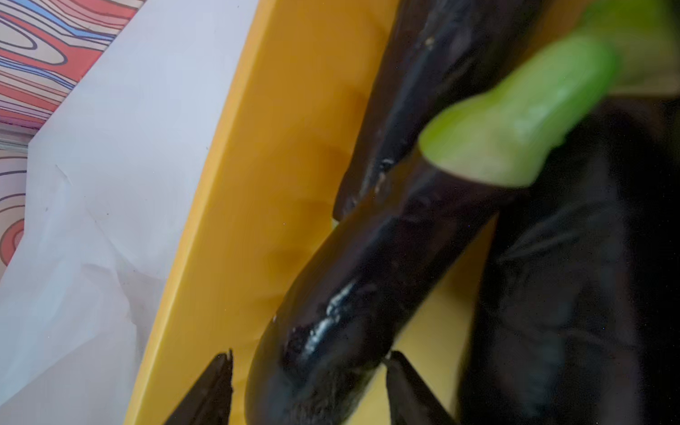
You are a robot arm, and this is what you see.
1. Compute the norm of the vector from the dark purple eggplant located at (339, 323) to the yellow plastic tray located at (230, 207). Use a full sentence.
Taking depth into account, the dark purple eggplant located at (339, 323) and the yellow plastic tray located at (230, 207) are 5.1 centimetres apart.
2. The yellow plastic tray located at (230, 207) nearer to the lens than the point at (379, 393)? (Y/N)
Y
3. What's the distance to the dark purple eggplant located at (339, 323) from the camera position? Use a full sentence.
The distance from the camera to the dark purple eggplant located at (339, 323) comes out to 8.1 centimetres.
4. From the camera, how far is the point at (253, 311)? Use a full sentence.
From where the picture was taken, the point at (253, 311) is about 13.3 centimetres away.
